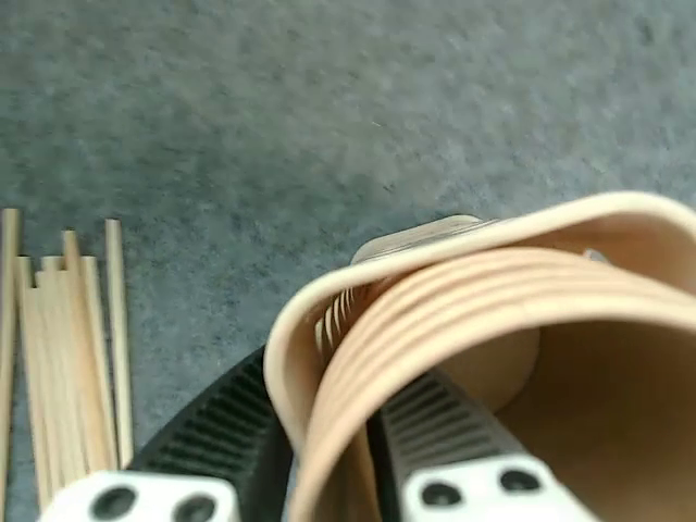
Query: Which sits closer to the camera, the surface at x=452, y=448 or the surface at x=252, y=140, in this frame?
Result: surface at x=452, y=448
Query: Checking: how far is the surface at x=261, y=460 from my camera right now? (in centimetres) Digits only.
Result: 8.7
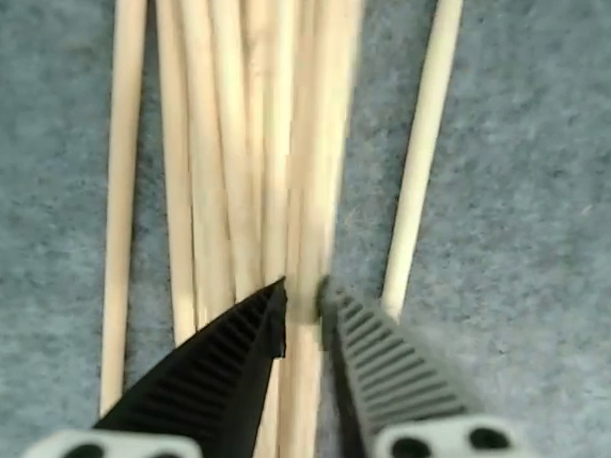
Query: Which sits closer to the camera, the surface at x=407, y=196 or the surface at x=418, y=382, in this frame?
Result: surface at x=418, y=382
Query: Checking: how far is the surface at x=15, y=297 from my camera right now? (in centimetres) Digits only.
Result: 13.1
